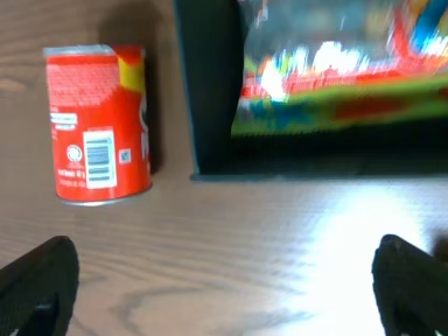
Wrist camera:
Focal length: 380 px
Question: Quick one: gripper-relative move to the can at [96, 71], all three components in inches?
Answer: 3.0 inches to the left, 0.2 inches up and 6.0 inches forward, gripper frame.

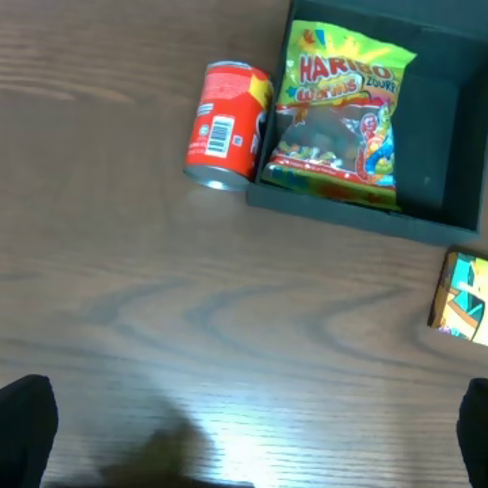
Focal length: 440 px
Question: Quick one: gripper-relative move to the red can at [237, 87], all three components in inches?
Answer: 0.6 inches to the left, 1.0 inches up and 13.7 inches forward, gripper frame.

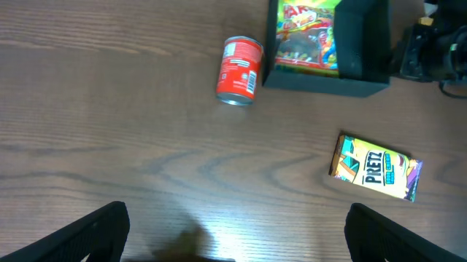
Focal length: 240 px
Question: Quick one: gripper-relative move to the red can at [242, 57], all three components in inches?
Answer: 0.4 inches to the right, 0.4 inches up and 13.2 inches forward, gripper frame.

